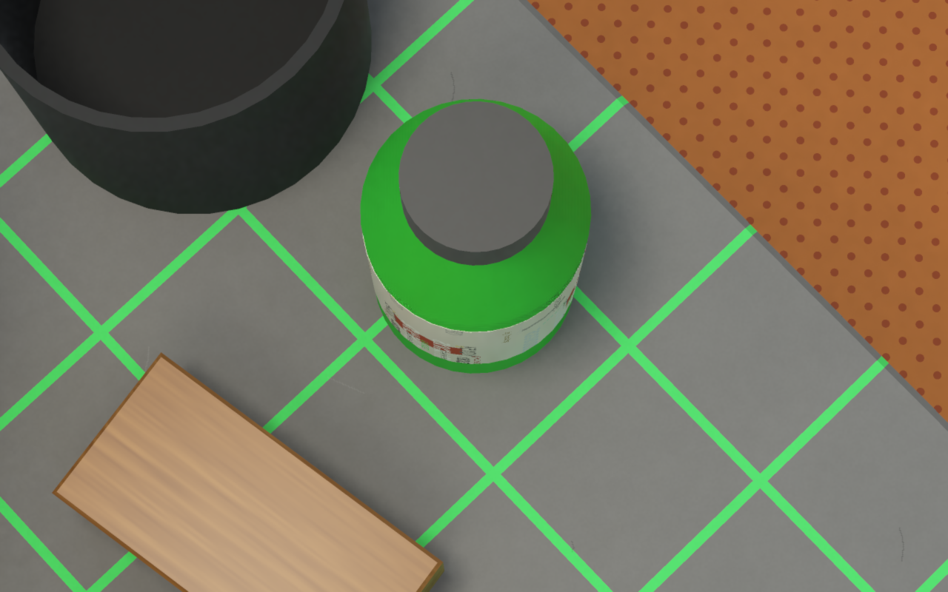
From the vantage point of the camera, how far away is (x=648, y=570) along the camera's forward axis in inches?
20.22

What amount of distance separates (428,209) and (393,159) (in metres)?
0.027

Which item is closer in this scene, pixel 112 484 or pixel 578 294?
pixel 112 484

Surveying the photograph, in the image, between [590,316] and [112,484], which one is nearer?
[112,484]

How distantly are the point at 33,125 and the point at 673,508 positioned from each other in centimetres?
17.7

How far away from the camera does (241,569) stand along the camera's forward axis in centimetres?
48.2

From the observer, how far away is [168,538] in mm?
483

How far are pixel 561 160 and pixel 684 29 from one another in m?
0.968

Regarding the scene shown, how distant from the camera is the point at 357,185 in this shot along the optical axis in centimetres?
53.0

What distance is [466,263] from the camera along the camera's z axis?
44.0 centimetres

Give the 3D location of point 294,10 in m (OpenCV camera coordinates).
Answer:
(-0.043, -0.068, 0.534)

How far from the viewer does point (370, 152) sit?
20.93 inches

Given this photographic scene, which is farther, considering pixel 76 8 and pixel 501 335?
pixel 76 8

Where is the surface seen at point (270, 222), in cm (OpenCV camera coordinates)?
(-4.8, -1.7, 52.8)

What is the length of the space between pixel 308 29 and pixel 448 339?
3.84 inches

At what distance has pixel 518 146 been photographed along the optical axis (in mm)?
433

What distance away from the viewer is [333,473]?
517 millimetres
